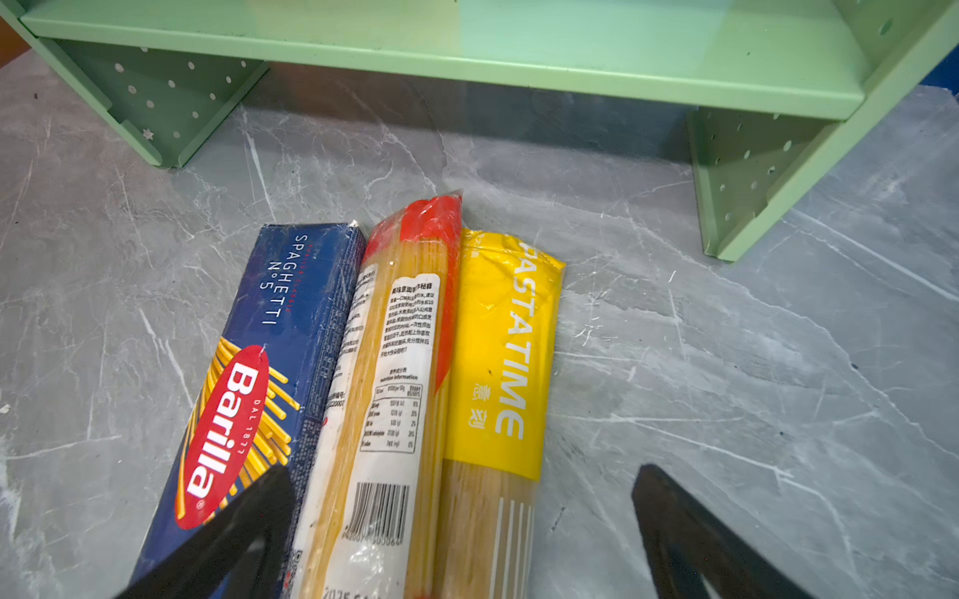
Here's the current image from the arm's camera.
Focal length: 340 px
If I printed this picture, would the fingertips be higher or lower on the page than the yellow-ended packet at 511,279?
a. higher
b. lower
b
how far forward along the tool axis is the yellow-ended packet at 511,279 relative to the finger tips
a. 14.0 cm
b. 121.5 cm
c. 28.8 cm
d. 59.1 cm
a
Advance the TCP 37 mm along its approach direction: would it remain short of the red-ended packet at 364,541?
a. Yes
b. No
b
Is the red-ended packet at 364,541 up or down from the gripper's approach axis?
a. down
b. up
a
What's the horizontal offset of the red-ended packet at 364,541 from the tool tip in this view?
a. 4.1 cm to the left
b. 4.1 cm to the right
a
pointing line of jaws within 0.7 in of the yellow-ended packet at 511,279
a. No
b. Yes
a
